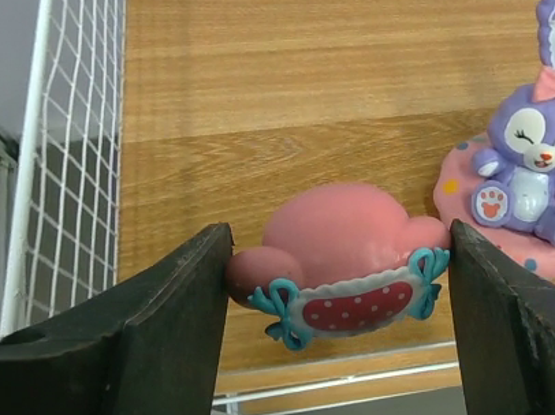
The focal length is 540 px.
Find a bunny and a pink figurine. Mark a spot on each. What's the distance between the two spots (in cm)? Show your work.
Bunny: pixel (542, 133), depth ≈ 18.0 cm
Pink figurine: pixel (345, 264), depth ≈ 12.2 cm
Offset in the image plane ≈ 7.6 cm
Depth offset = 18.0 - 12.2 = 5.8 cm
Distance = √(offset in the image plane² + depth offset²) = √(7.6² + 5.8²) = 9.6 cm
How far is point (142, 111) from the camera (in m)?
0.227
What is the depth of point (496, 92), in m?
0.241
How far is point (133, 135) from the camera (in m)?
0.222
